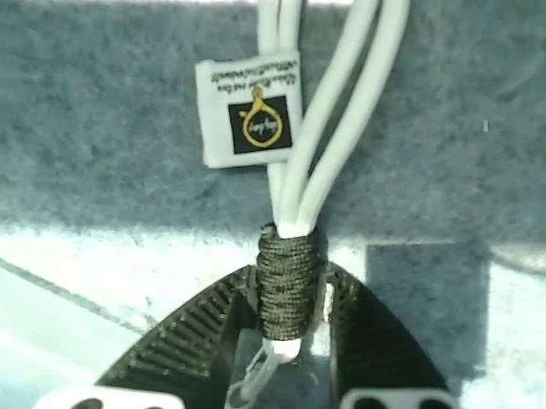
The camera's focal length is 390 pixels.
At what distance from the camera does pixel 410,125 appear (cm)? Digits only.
10.8
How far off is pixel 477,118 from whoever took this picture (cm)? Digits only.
10.6
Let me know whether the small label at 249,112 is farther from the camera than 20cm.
No
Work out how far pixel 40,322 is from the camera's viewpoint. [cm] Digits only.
13.3
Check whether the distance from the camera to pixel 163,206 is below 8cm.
No
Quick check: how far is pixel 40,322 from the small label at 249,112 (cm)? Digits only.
10.0
